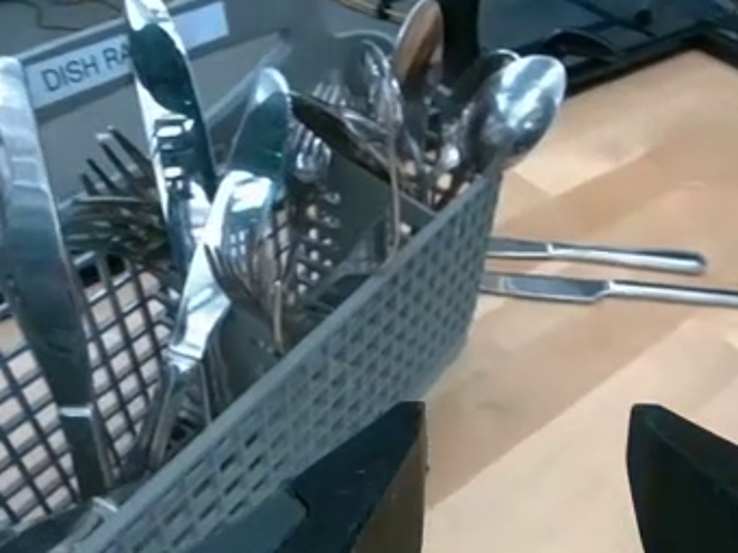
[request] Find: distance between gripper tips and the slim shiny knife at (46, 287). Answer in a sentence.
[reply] It measures 6.5 inches.
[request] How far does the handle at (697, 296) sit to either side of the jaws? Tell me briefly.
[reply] For the handle at (697, 296): 6.3 inches to the right.
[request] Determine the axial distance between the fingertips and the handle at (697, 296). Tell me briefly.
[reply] About 13.7 inches, forward only.
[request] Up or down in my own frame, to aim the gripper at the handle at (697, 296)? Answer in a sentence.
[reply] In the gripper frame, the vertical direction toward the handle at (697, 296) is down.
